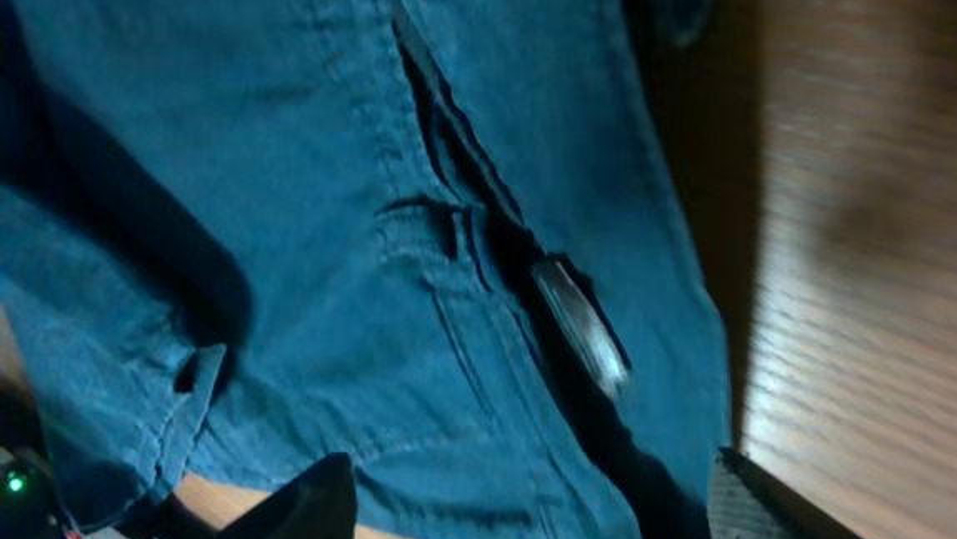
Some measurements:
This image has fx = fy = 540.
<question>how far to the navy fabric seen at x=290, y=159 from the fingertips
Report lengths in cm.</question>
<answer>Close to 10.7cm.</answer>
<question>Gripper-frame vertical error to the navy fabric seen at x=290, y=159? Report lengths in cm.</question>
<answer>Move the gripper 4.5cm up.</answer>
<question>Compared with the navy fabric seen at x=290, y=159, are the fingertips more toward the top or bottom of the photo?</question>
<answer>The fingertips are closer to the bottom edge than the navy fabric seen at x=290, y=159.</answer>
